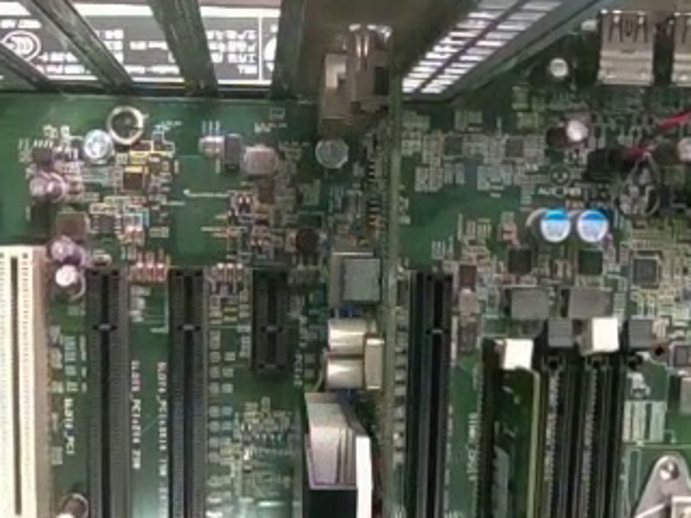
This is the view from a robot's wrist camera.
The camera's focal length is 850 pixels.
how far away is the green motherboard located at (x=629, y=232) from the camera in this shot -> 8.9 inches
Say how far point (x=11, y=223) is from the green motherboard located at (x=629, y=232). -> 6.2 inches
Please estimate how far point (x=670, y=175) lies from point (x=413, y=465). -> 3.9 inches
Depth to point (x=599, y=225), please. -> 8.6 inches
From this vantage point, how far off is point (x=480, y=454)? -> 8.8 inches
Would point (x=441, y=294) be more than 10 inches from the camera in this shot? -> nope
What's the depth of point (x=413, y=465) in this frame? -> 8.6 inches
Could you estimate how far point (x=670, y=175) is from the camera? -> 8.9 inches
